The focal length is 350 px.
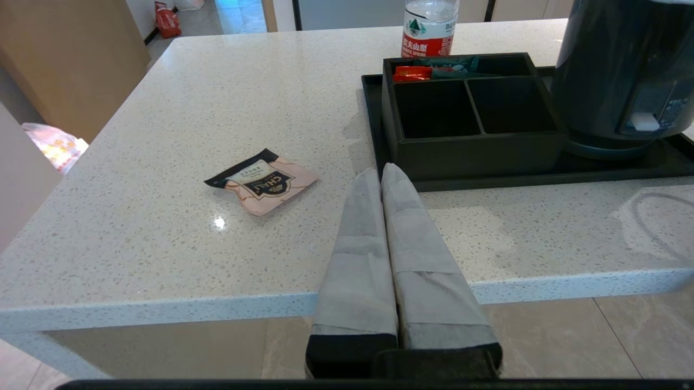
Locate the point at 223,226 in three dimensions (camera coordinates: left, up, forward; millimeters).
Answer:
(120, -27, 351)

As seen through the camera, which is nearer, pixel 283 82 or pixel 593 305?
pixel 283 82

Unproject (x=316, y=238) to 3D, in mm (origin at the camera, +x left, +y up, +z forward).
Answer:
(26, -38, 337)

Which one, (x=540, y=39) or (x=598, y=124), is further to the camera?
(x=540, y=39)

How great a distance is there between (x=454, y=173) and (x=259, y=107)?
294mm

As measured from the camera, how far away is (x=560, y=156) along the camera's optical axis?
0.398 meters

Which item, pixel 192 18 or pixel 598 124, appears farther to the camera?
pixel 192 18

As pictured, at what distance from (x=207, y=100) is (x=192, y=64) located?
5.58 inches

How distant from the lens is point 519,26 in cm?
70.4

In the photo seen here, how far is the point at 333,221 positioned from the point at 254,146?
16.0 centimetres

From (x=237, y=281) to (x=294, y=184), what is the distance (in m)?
0.120

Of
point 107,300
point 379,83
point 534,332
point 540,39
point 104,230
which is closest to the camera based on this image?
point 107,300

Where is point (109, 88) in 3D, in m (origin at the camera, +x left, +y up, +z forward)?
(1.401, 0.661, 2.109)

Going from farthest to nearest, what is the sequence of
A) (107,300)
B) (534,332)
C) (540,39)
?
(534,332)
(540,39)
(107,300)

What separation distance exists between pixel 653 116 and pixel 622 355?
3.536 ft

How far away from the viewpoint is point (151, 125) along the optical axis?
480 millimetres

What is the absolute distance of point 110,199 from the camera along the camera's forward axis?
0.382m

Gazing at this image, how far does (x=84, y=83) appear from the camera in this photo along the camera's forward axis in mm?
1888

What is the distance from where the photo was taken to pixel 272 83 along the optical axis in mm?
556

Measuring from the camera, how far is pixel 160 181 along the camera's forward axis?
1.315 ft

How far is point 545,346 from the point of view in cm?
109.9

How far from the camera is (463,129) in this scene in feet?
1.243

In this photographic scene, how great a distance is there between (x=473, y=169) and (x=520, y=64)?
14.3 centimetres
